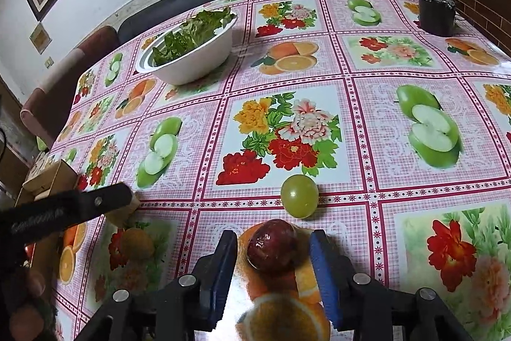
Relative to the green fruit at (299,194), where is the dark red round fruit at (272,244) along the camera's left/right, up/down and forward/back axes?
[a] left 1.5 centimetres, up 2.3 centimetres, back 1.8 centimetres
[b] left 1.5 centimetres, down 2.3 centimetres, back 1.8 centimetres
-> b
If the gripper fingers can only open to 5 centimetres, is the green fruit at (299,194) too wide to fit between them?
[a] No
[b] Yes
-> a
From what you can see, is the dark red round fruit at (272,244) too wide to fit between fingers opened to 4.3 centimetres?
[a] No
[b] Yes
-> a
